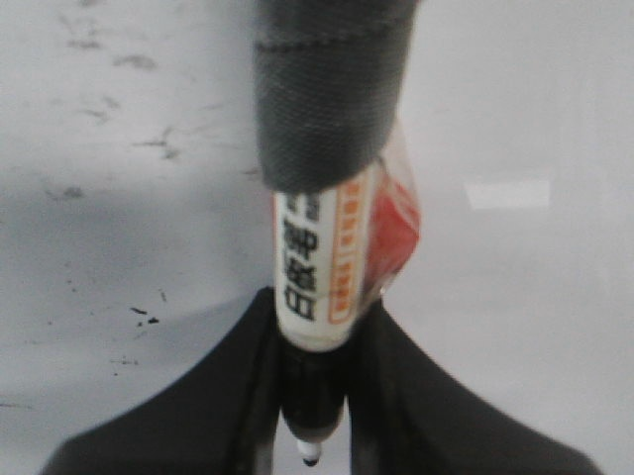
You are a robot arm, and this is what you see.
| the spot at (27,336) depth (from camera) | 5.0 inches |
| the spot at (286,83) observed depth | 2.6 inches |
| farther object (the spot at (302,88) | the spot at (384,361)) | the spot at (384,361) |
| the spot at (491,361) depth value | 5.6 inches |
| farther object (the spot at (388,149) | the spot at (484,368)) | the spot at (484,368) |
